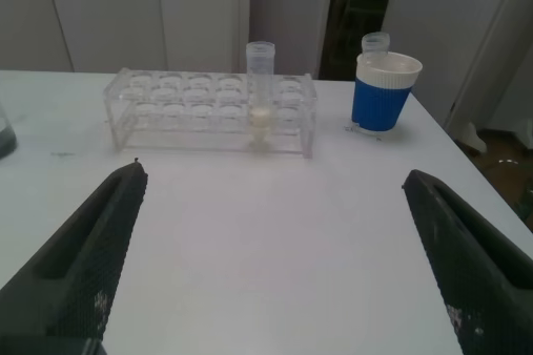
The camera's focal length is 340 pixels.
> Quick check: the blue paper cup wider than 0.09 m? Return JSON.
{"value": false}
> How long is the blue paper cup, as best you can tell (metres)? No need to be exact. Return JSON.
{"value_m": 0.10}
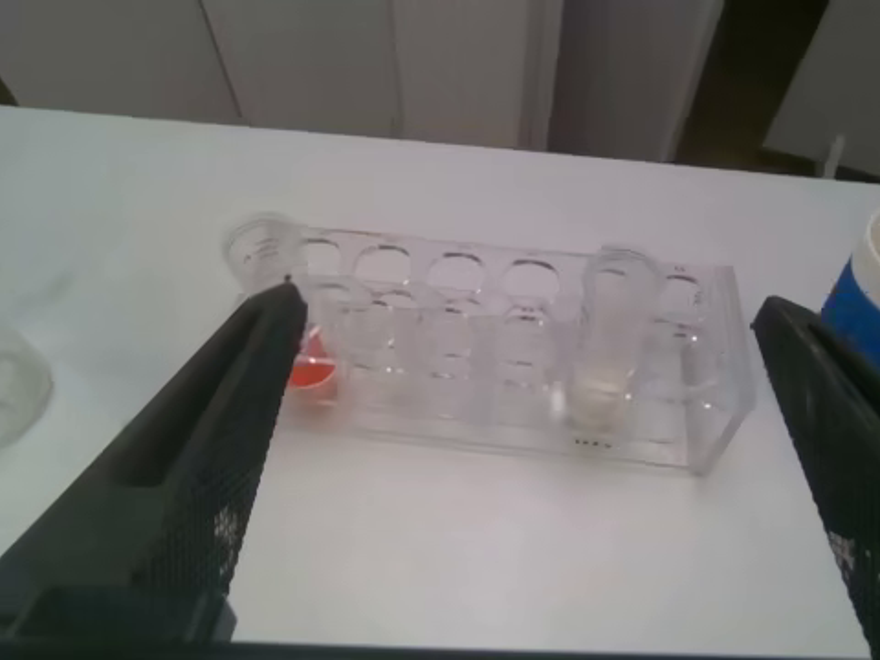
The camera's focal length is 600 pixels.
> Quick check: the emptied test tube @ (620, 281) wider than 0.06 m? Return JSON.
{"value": false}
